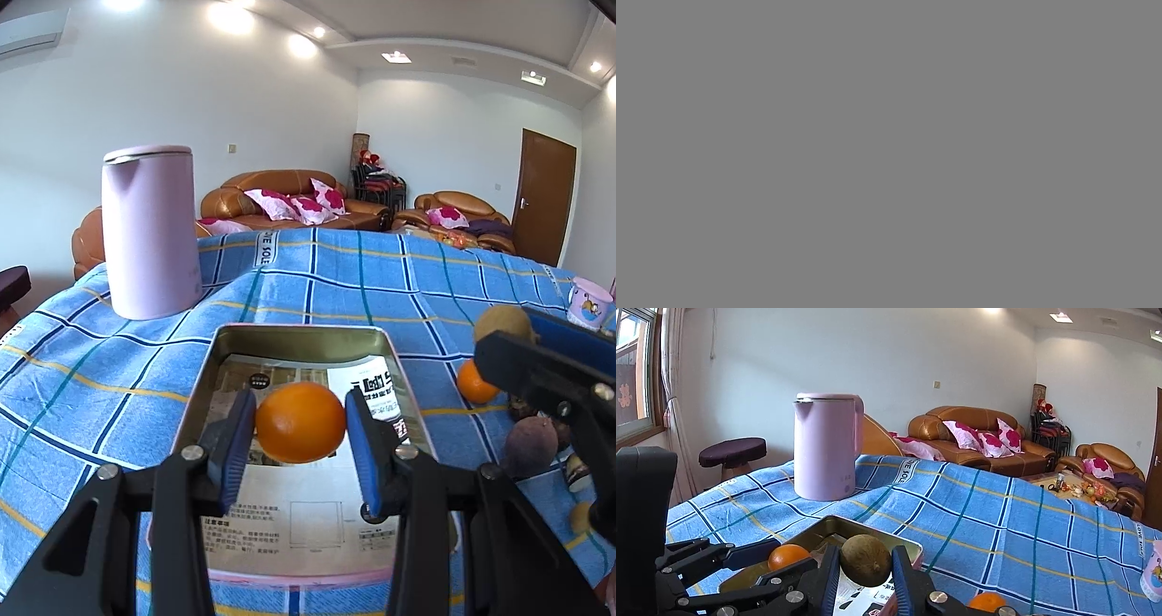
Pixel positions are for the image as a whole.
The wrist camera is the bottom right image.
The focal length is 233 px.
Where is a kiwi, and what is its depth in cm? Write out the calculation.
Pixel: (865, 565)
Edge pixels: (865, 586), (866, 533)
Size in the image = sqrt((866 - 865)^2 + (586 - 533)^2) = 53 px
Actual size: about 2.7 cm
Depth = focal length * actual size / size in the image = 233 * 2.7 / 53 = 11.9 cm
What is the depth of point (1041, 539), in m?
0.322
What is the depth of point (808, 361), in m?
1.938
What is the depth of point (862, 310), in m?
1.889
